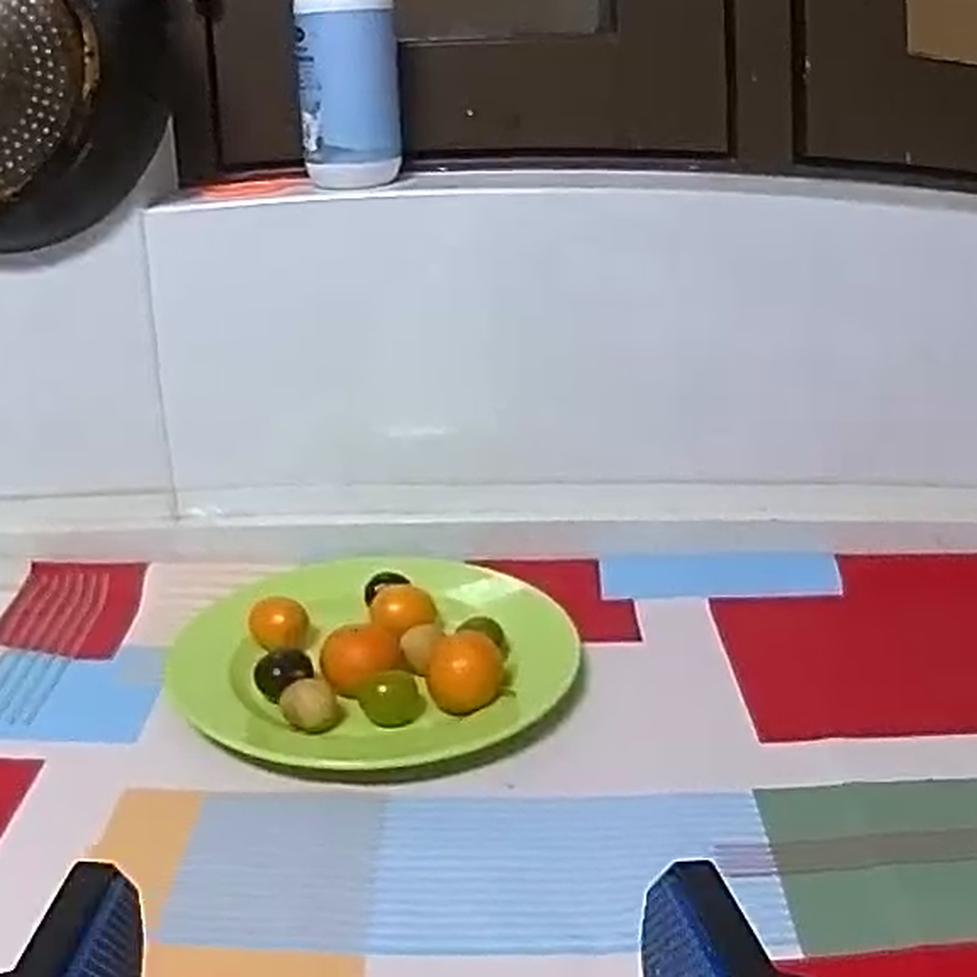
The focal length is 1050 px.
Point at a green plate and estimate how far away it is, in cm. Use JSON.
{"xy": [536, 694], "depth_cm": 51.1}
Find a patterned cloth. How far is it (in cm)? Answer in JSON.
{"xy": [884, 652], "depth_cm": 55.6}
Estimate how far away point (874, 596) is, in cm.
59.8
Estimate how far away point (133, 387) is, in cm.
64.4
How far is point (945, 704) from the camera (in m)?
0.503
